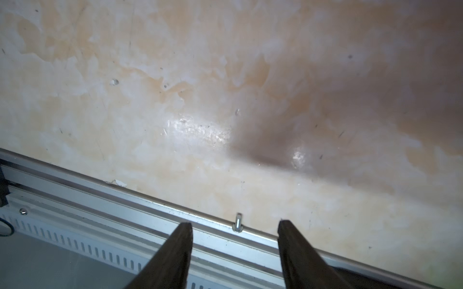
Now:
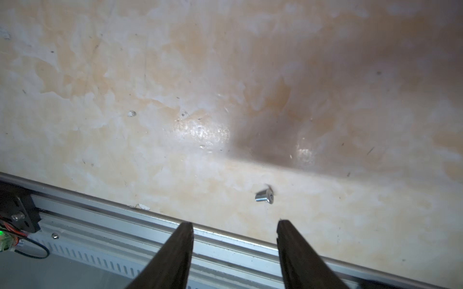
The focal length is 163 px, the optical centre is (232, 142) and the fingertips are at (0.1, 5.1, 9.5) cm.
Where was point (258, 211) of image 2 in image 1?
[235, 192]
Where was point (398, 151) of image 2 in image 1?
[366, 136]
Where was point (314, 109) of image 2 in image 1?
[291, 89]
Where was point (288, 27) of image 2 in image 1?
[269, 5]
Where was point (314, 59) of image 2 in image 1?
[292, 38]
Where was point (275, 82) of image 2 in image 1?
[256, 59]
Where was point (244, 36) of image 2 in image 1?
[229, 10]
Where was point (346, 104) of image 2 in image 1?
[320, 85]
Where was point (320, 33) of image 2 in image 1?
[298, 13]
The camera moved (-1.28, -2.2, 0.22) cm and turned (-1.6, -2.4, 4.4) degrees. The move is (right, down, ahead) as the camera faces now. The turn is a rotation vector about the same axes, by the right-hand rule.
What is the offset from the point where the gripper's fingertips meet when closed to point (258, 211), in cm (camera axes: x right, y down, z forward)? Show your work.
Same point in image 1: (235, 192)
Lens distortion: small
With the camera's turn undone = (235, 192) rotated by (1.6, 2.4, -4.4) degrees = (245, 187)
Disparity in y = 187 − 211 = -24 px
Pixels from centre = 187 − 142 = 45 px
Depth = (focal length × move down − pixels from centre × move ahead) ÷ disparity = (163 × (-2.2) − 45 × 0.22) ÷ (-24) = (-358.6 − 9.9) ÷ (-24) = -368.5 ÷ (-24) = 15.4 cm
Right of the camera ≈ 2.5 cm
Down from the camera ≈ 6.1 cm
From the fingertips = (right, down, depth) − fingertips = (2.5, 6.1, 15.4) − (0.1, 5.1, 9.5) = (2.4, 1.0, 5.9) cm
Would closing now pinch that exact spot? no
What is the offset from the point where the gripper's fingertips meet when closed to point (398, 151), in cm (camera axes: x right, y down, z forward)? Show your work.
Same point in image 1: (366, 136)
Lens distortion: small
With the camera's turn undone = (366, 136) rotated by (1.6, 2.4, -4.4) degrees = (377, 120)
Disparity in y = 120 − 151 = -31 px
Pixels from centre = 120 − 142 = -22 px
Depth = (focal length × move down − pixels from centre × move ahead) ÷ disparity = (163 × (-2.2) − (-22) × 0.22) ÷ (-31) = (-358.6 − (-4.84)) ÷ (-31) = -353.76 ÷ (-31) = 11.4 cm
Right of the camera = (x − centre x) × depth ÷ focal length = (398 − 232) × 11.4 ÷ 163 = 11.6 cm
Down from the camera = (y − centre y) × depth ÷ focal length = (151 − 142) × 11.4 ÷ 163 = 0.6 cm
From the fingertips = (right, down, depth) − fingertips = (11.6, 0.6, 11.4) − (0.1, 5.1, 9.5) = (11.5, -4.5, 1.9) cm
Would closing now pinch that exact spot? no
